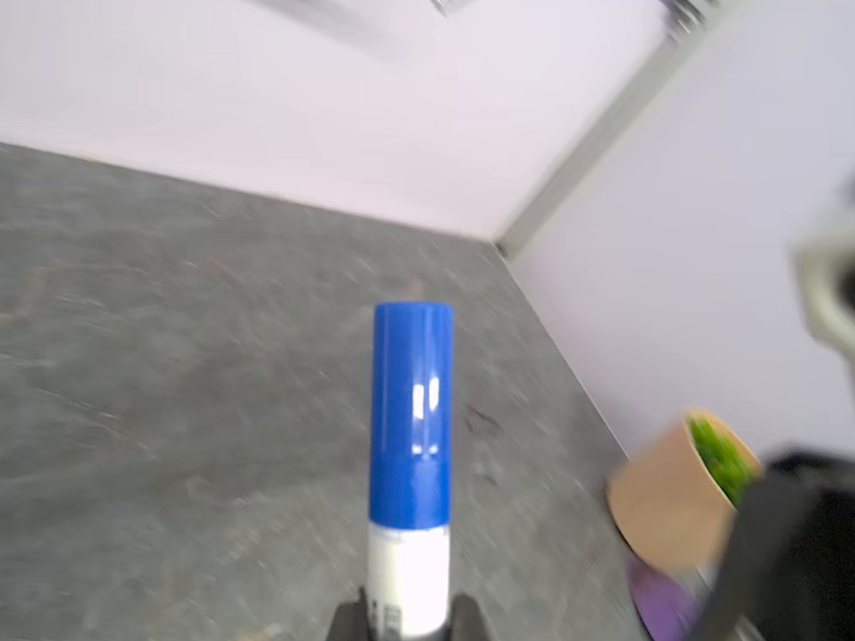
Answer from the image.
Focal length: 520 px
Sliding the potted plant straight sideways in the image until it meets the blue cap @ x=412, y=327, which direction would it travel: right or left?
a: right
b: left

b

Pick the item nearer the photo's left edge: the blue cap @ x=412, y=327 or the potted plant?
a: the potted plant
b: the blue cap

b

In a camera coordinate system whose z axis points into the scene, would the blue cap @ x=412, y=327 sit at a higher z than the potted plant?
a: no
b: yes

a

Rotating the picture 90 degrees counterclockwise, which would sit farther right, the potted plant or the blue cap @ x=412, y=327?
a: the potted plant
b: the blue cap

a

